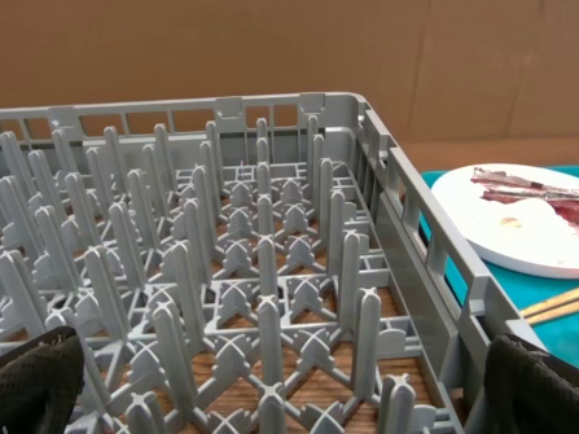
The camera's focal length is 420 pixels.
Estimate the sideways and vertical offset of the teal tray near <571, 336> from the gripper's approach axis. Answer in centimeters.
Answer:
The alignment correction needed for the teal tray near <571, 336> in the end effector's frame is 20.3 centimeters right and 14.3 centimeters down.
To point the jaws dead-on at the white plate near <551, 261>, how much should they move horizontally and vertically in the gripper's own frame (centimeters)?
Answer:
To center the white plate near <551, 261> on the tool axis, the gripper moves 22.4 centimeters right and 12.8 centimeters down.
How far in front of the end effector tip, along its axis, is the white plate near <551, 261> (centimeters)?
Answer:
The white plate near <551, 261> is 22.4 centimeters ahead.
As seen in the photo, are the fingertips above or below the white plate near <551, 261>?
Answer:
In the photo, the fingertips are below the white plate near <551, 261>.
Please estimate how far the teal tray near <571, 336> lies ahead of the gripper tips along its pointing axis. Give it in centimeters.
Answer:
About 15.3 centimeters.
